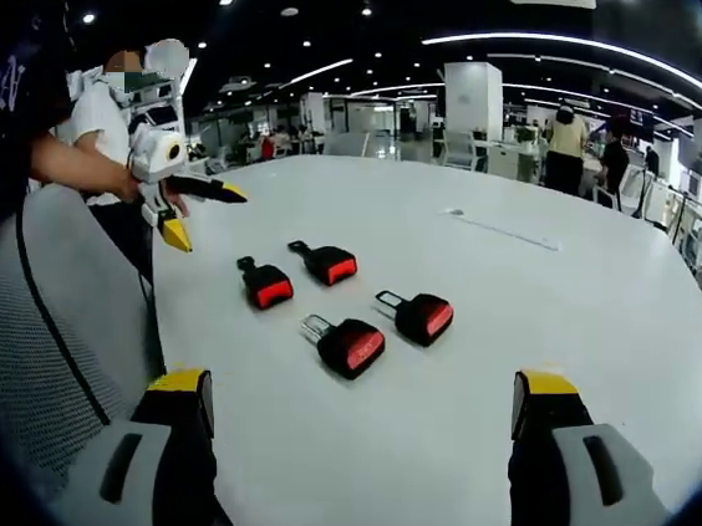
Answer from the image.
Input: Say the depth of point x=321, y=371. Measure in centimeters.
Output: 24.6 cm
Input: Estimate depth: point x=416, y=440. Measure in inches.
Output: 6.8 in
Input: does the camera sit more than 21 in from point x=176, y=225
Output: No
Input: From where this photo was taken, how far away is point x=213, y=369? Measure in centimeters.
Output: 23.8 cm
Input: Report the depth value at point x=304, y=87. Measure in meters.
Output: 5.570 m
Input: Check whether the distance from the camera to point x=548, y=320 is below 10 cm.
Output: No
